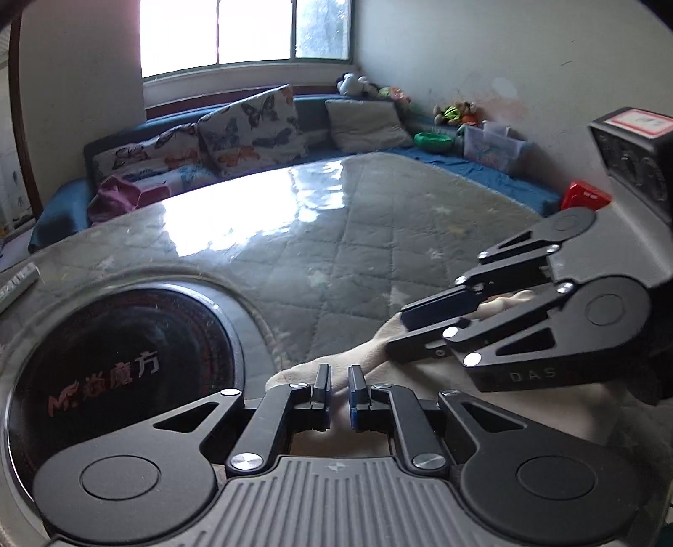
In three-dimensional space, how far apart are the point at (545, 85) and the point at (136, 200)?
Somewhere around 2403 mm.
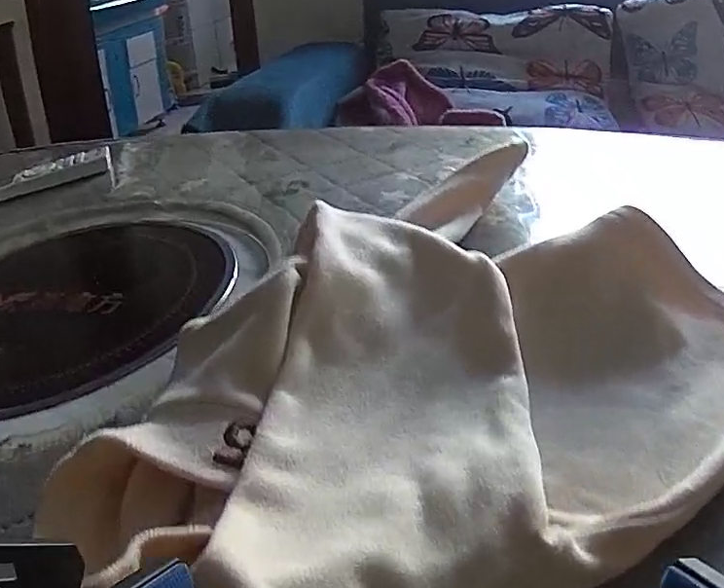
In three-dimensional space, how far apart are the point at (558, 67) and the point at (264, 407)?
Somewhere around 1703 mm.
